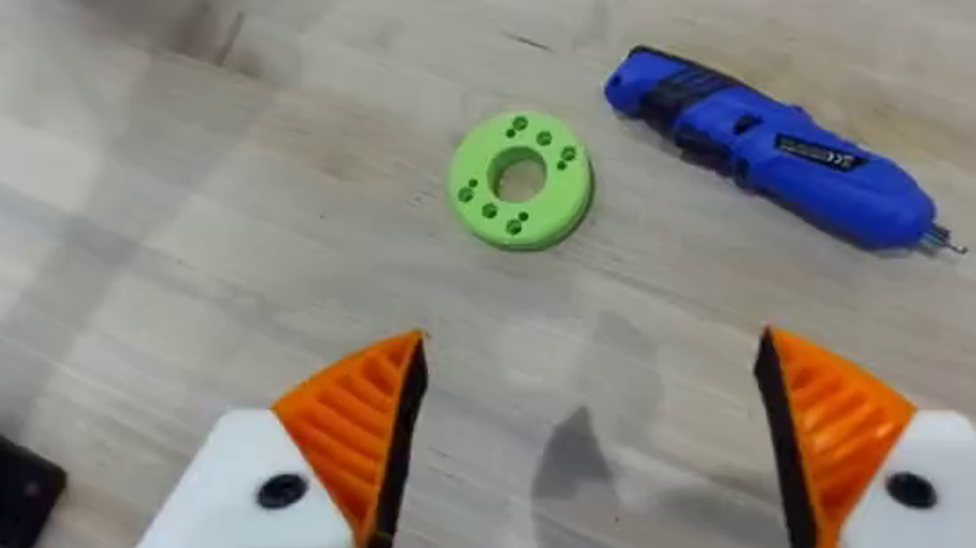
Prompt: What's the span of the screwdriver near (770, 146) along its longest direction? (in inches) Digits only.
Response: 9.2

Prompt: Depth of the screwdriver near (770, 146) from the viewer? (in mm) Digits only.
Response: 372

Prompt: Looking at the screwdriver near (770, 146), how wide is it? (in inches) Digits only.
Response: 2.0

